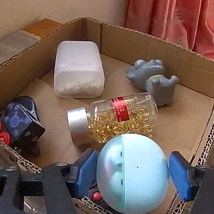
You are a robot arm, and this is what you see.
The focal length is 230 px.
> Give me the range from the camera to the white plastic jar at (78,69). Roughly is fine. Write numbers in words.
eleven inches
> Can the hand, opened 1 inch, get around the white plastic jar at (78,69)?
nope
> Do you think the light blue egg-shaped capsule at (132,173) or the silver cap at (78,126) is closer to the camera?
the light blue egg-shaped capsule
